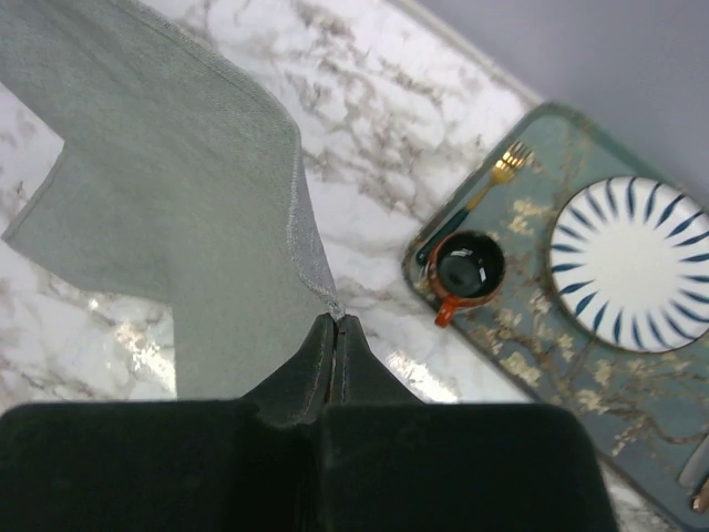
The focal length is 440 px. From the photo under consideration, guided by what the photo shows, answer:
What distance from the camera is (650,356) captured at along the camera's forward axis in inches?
18.84

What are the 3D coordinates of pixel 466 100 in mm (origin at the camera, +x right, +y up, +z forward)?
(138, 212, 546)

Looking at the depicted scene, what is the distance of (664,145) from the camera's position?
1.570 feet

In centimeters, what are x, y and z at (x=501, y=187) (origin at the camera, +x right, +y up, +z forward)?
(17.1, 9.6, 51.8)

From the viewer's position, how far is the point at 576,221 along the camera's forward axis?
498mm

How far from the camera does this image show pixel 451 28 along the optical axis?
0.563m

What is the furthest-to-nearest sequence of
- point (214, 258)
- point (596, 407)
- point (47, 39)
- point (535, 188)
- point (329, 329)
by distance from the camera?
point (535, 188) → point (596, 407) → point (214, 258) → point (47, 39) → point (329, 329)

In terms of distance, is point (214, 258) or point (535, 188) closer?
point (214, 258)

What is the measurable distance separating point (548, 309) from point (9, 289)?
2.041 feet

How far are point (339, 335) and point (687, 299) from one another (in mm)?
514

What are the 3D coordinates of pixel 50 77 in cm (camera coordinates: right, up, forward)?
(-16.9, 10.5, 23.6)

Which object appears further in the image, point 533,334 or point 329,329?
point 533,334

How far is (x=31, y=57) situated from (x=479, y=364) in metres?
0.456

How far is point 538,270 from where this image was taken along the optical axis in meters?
0.498

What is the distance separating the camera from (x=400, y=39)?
563mm

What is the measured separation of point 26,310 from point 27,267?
0.051 metres

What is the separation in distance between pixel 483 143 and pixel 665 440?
15.30 inches

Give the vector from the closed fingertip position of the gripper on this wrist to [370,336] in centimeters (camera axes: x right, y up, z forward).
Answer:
(2.1, -5.7, 34.1)

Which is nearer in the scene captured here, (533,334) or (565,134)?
(533,334)

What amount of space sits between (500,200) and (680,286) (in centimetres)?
22.0

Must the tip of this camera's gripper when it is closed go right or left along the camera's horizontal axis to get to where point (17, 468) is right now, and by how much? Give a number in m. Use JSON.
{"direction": "left", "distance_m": 0.019}

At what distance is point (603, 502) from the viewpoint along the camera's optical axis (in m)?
0.030

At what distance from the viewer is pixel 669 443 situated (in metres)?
0.461

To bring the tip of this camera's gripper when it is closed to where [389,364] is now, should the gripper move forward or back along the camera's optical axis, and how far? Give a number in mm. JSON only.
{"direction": "forward", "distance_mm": 335}

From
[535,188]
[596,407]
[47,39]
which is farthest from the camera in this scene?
[535,188]

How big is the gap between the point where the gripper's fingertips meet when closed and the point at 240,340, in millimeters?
170

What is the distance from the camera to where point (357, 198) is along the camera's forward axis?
1.710 ft
